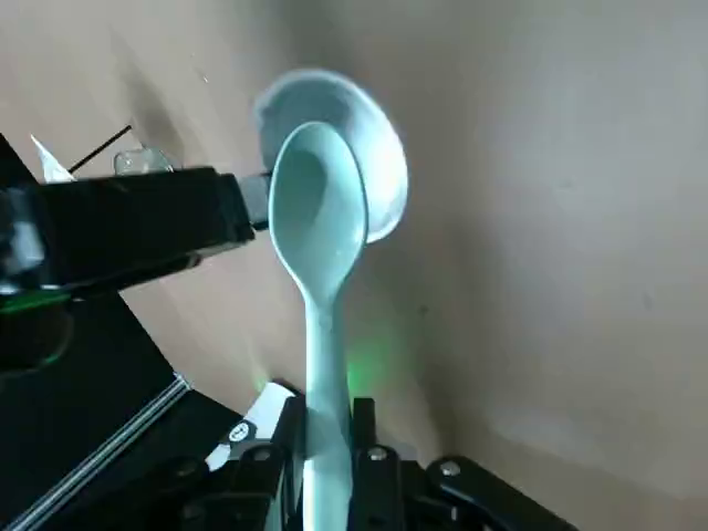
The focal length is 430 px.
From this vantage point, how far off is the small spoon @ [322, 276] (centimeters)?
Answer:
14.6cm.
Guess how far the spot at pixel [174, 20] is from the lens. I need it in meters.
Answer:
0.418m.
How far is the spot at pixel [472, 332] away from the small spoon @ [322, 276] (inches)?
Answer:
12.3in.
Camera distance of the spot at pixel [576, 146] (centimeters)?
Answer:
26.9cm.
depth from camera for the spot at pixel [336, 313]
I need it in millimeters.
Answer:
146mm.
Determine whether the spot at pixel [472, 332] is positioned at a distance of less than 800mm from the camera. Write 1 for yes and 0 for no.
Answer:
1
